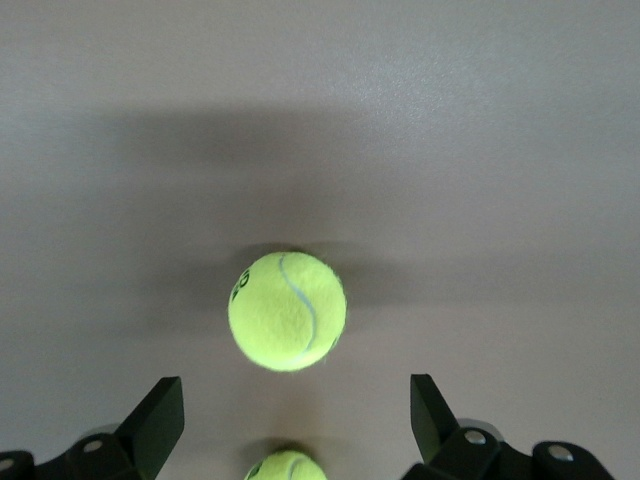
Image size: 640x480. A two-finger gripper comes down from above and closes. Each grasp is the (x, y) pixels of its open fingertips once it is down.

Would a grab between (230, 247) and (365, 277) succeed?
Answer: No

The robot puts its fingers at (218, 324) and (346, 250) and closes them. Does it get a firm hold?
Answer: Yes

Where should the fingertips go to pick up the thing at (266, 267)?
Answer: [[216, 284], [362, 314]]

